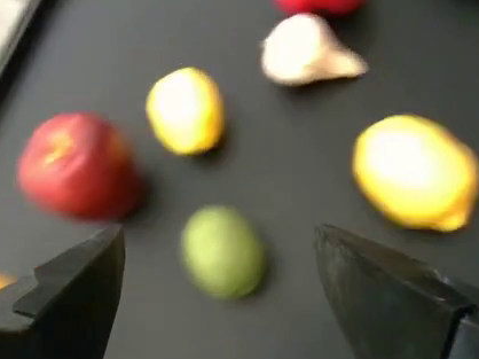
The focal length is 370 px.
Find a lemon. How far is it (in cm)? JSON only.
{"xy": [187, 109], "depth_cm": 26.2}
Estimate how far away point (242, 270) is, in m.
0.22
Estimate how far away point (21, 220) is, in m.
0.34
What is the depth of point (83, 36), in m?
0.39
